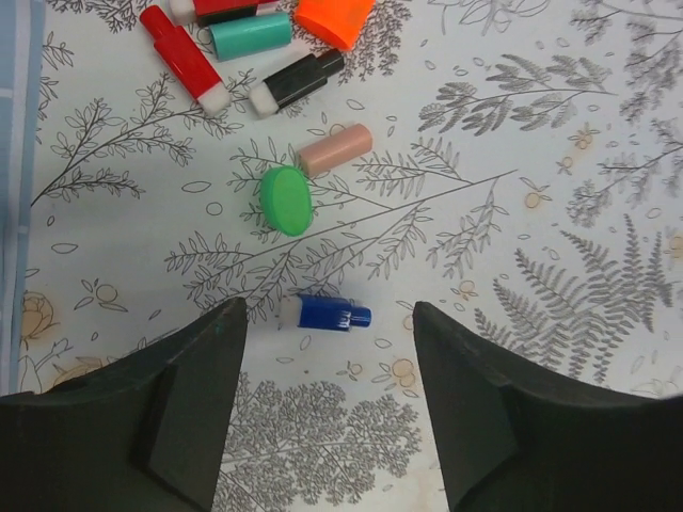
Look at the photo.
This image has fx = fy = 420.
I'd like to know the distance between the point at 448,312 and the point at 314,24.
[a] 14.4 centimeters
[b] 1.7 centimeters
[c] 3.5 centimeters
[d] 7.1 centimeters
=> [a] 14.4 centimeters
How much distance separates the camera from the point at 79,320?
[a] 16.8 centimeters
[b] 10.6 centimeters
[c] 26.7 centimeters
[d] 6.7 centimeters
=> [a] 16.8 centimeters
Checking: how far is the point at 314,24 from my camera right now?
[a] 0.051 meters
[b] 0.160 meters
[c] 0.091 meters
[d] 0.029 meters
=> [b] 0.160 meters
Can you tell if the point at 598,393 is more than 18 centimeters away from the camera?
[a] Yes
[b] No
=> [b] No
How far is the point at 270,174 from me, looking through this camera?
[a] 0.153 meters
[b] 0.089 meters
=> [a] 0.153 meters
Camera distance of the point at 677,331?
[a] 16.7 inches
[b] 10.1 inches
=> [b] 10.1 inches
